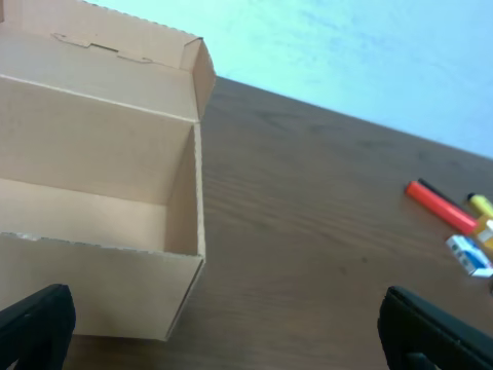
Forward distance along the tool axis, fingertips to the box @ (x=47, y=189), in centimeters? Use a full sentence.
Along where the gripper points, the separation between its tips and the box @ (x=47, y=189) is 19.0 centimeters.
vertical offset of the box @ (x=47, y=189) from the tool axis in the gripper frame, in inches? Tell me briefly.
Move the gripper 2.4 inches down.
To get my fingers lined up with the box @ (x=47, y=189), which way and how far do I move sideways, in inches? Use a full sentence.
The arm's lateral step to align the jaws with the box @ (x=47, y=189) is 6.1 inches to the left.
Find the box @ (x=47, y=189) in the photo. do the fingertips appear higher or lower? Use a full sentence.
The fingertips are lower in the photo.
